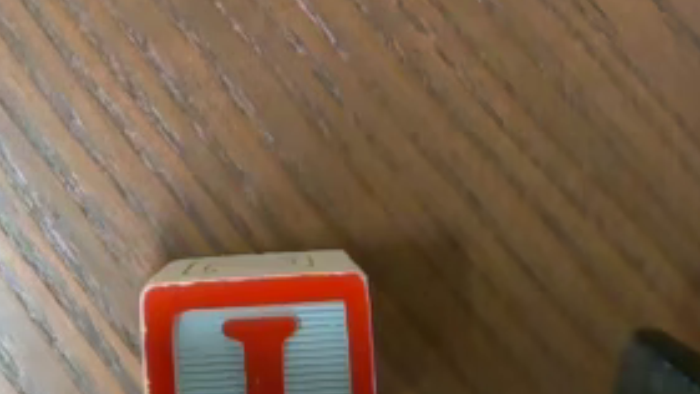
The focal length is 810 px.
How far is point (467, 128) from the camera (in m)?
0.136
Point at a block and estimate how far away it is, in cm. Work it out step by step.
Position in the image: (255, 317)
Endpoints: (144, 390), (371, 376)
Span in pixels = √((371 − 144)² + (390 − 376)²) = 227 px
Real span ≈ 2.8 cm
Distance = focal length × real span / span in pixels = 810 × 2.8 / 227 = 10.0 cm
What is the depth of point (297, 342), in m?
0.101
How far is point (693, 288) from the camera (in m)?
0.134
